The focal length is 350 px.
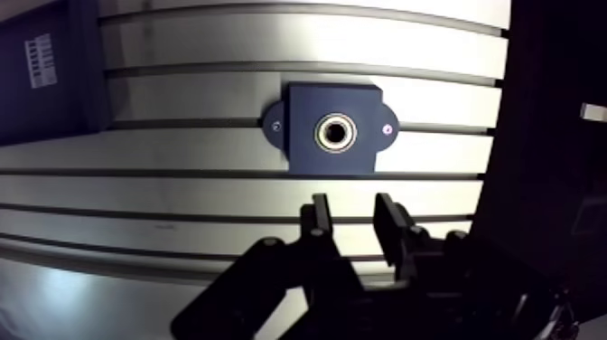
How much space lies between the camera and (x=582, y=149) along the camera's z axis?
4.443ft

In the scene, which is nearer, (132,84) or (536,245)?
(132,84)

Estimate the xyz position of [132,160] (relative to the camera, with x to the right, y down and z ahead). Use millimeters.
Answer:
(-154, -13, 314)

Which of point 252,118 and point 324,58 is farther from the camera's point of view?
point 252,118

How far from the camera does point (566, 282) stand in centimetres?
174.0

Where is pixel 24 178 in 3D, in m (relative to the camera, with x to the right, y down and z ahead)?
(-0.314, 0.006, 0.322)

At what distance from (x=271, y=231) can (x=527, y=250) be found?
6.222 feet

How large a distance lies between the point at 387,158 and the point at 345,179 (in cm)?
4.4

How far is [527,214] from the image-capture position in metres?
1.50

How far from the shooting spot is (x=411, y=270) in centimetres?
11.2

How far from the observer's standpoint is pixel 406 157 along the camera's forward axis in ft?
1.03

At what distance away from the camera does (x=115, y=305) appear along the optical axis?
38.7cm

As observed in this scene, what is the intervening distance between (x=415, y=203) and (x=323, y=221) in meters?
0.22

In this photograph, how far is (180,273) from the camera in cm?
37.3

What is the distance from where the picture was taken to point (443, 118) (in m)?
0.30

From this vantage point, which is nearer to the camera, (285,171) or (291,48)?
(291,48)

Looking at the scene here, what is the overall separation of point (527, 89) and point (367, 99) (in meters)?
1.41

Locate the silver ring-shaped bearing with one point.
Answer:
(336, 132)
